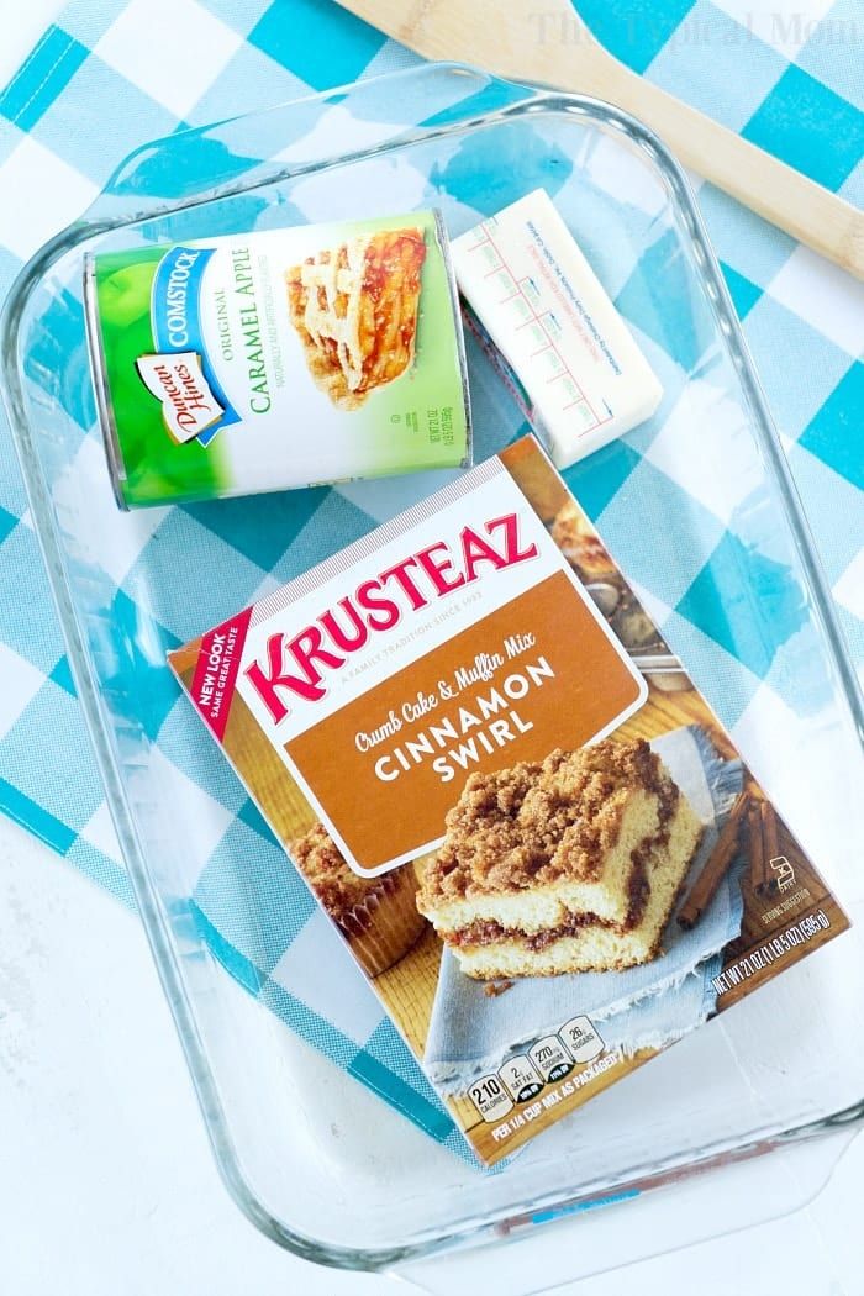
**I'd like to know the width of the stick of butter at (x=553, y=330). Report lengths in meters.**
About 0.041 m.

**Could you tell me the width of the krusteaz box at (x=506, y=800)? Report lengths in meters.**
About 0.149 m.

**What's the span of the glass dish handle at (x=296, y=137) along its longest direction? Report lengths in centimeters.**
About 14.8 cm.

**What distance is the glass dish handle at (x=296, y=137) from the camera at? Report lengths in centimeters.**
About 58.8 cm.

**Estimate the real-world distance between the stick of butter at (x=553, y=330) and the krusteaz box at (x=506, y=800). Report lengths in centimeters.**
About 14.8 cm.

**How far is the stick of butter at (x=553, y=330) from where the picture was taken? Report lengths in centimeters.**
About 56.1 cm.

